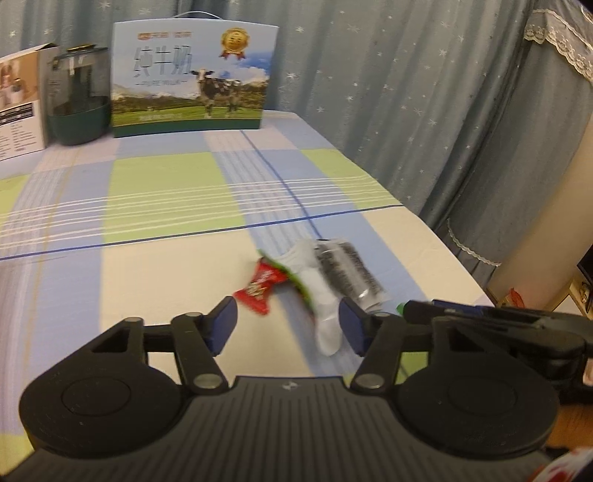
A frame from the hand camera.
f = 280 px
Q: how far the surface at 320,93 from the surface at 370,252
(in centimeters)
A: Approx. 59.3 cm.
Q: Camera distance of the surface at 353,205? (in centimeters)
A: Approx. 35.7 cm.
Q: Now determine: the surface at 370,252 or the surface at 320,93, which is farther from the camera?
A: The surface at 320,93.
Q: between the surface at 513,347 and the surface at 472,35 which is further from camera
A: The surface at 472,35.
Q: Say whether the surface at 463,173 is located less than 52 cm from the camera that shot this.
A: No.
